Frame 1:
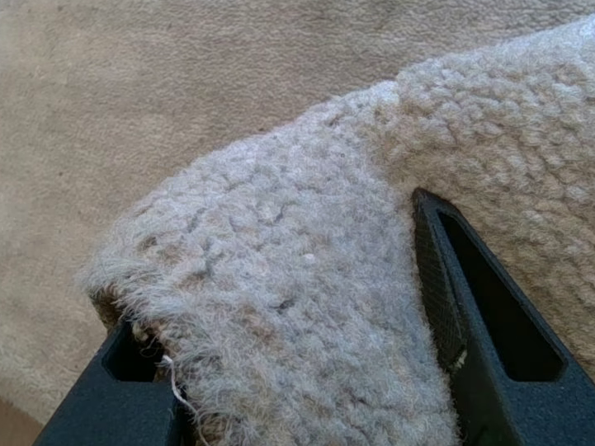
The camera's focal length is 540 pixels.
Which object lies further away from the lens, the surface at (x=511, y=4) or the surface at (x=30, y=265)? the surface at (x=30, y=265)
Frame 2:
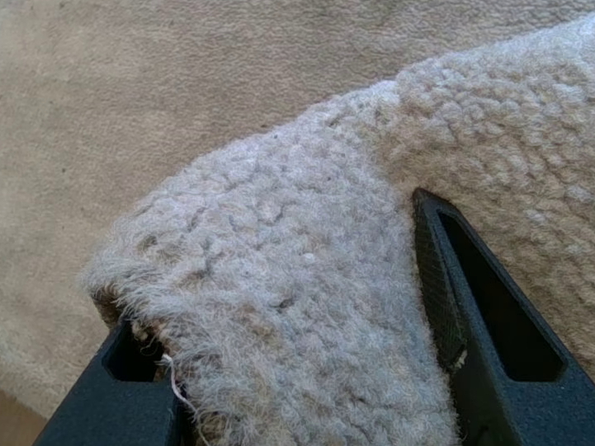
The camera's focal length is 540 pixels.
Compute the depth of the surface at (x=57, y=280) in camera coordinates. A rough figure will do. 20 inches
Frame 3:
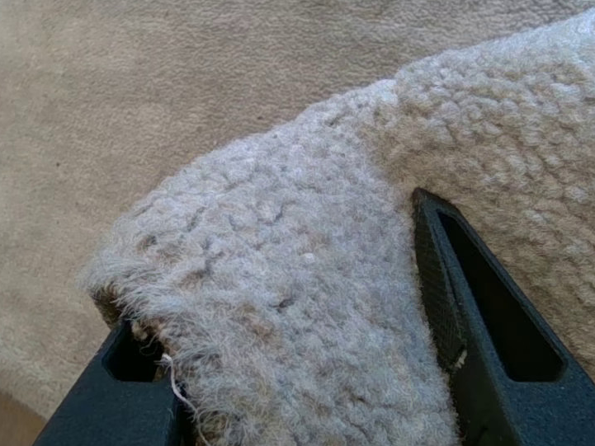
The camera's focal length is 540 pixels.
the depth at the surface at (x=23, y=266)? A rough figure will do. 21 inches
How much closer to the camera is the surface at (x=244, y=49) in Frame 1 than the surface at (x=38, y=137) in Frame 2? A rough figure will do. 5 inches
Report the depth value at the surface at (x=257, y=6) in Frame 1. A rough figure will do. 18 inches
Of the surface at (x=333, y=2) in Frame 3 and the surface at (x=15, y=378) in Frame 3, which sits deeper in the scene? the surface at (x=15, y=378) in Frame 3
